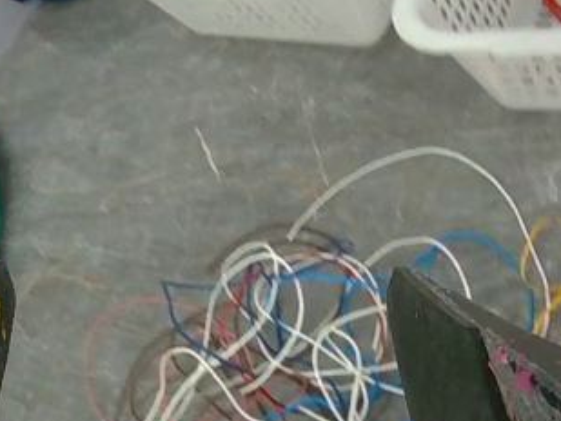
<question>Distance to the spot at pixel x=22, y=362 exceeds distance to the spot at pixel x=525, y=389 by how much? No need to be exact.</question>
<answer>429 millimetres</answer>
<question>Depth to the spot at pixel x=291, y=280, please. No need to be exact.</question>
<answer>460 millimetres</answer>
<question>Pick the farther one: the spot at pixel x=402, y=4 or the spot at pixel x=429, y=115.</question>
<answer>the spot at pixel x=429, y=115</answer>
